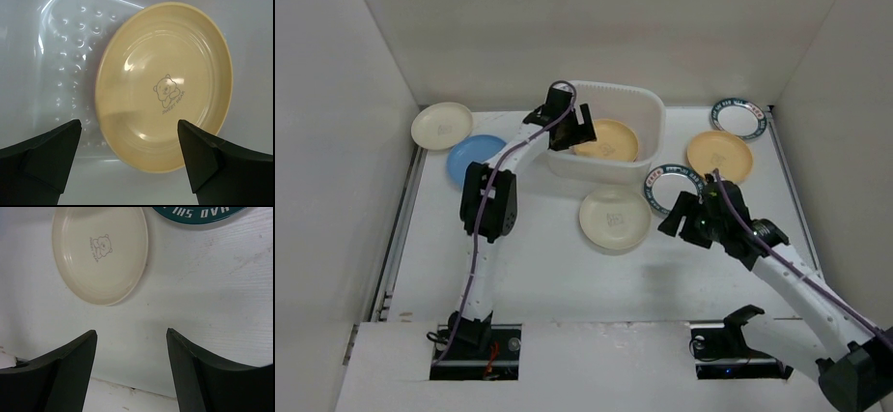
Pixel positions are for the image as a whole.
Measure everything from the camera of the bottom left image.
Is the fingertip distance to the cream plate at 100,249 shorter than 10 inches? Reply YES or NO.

YES

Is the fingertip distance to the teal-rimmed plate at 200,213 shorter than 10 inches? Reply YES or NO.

YES

